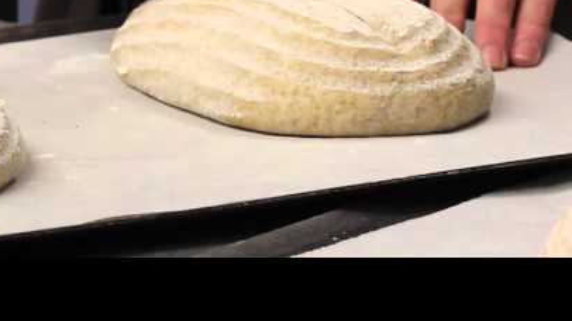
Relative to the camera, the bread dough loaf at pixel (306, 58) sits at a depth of 1.28 m.
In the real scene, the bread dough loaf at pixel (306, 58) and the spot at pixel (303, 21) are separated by 0.03 m, point to point.
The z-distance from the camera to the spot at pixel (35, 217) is 1.15 m.
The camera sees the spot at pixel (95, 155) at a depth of 1.23 m.
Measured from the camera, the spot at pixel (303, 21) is 1.30 m away.
